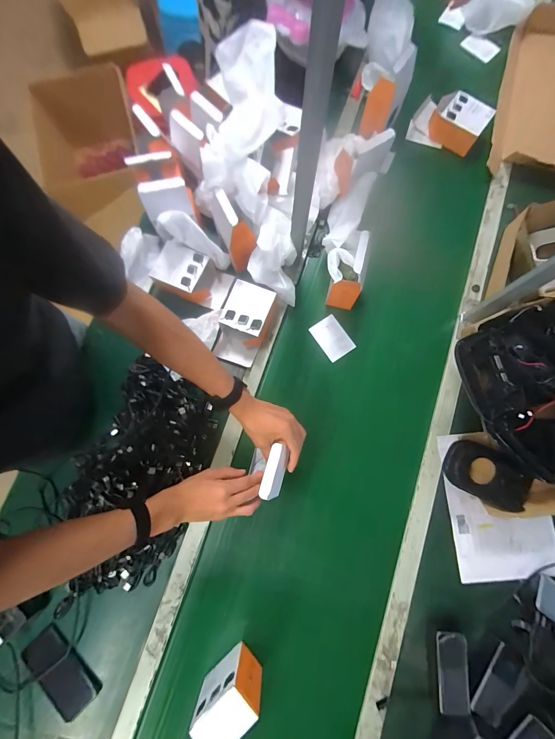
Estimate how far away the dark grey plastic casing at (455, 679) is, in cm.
55.2
